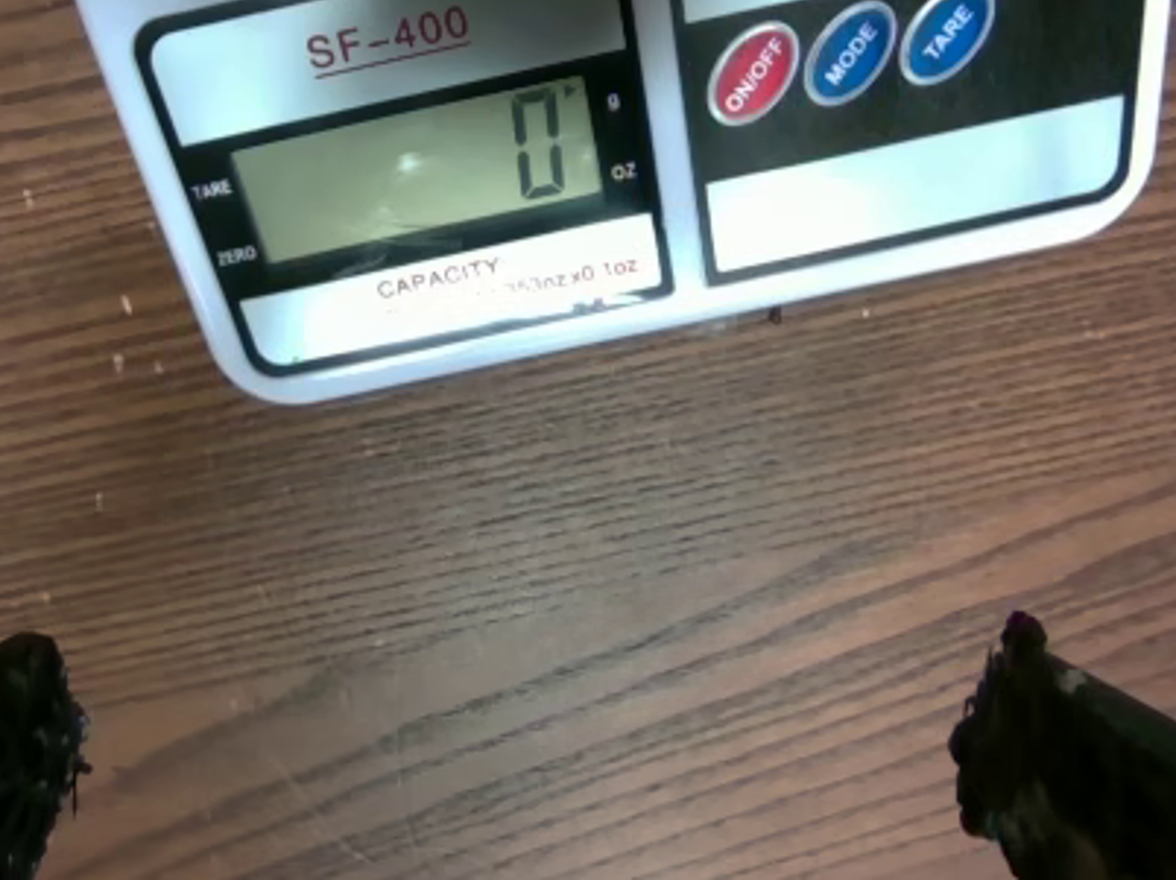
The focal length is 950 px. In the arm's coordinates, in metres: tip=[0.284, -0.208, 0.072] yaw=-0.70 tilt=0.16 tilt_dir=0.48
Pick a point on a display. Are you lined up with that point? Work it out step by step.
Display: at (399, 176)
Where the gripper would land: (508, 408)
Gap right in the picture ≈ -0.017 m
Gap up in the picture ≈ 0.043 m
Picture right, in the arm's axes = (cos(yaw), sin(yaw)) = (cos(-0.70), sin(-0.70)) = (0.765, -0.644)
Picture up, in the arm's axes = (-sin(yaw), cos(yaw)) = (0.644, 0.765)
Move = gap right × picture right + gap up × picture up = -0.017 × (0.765, -0.644) + 0.043 × (0.644, 0.765) = (0.015, 0.044) m
Target = tip + move = (0.284, -0.208) + (0.015, 0.044) = (0.299, -0.164) m
Length of the move = √(0.015² + 0.044²) = 0.046 m
Lined up (within 0.02 m)? 0.046 ≥ 0.02, so no
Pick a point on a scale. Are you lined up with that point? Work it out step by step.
Scale: at (560, 95)
Where the gripper would land: (508, 408)
Gap right in the picture ≈ 0.007 m
Gap up in the picture ≈ 0.055 m
Picture right, in the arm's axes = (cos(yaw), sin(yaw)) = (cos(-0.70), sin(-0.70)) = (0.765, -0.644)
Picture up, in the arm's axes = (-sin(yaw), cos(yaw)) = (0.644, 0.765)
Move = gap right × picture right + gap up × picture up = 0.007 × (0.765, -0.644) + 0.055 × (0.644, 0.765) = (0.041, 0.038) m
Target = tip + move = (0.284, -0.208) + (0.041, 0.038) = (0.325, -0.170) m
Length of the move = √(0.041² + 0.038²) = 0.056 m
Lined up (within 0.02 m)? 0.056 ≥ 0.02, so no
